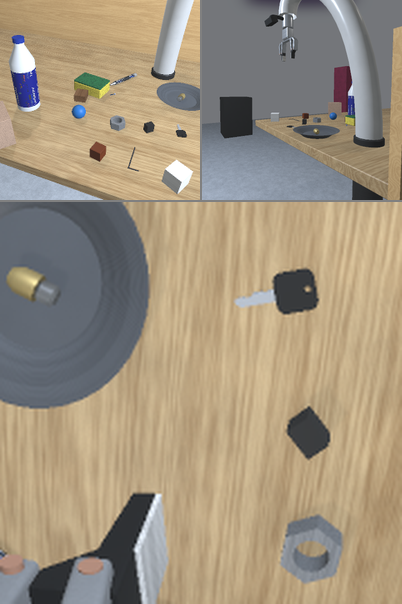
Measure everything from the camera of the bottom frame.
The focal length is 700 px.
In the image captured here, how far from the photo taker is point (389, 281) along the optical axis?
411mm

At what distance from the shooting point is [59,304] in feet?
1.487

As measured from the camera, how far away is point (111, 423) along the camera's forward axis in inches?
18.79

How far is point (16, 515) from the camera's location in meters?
0.518
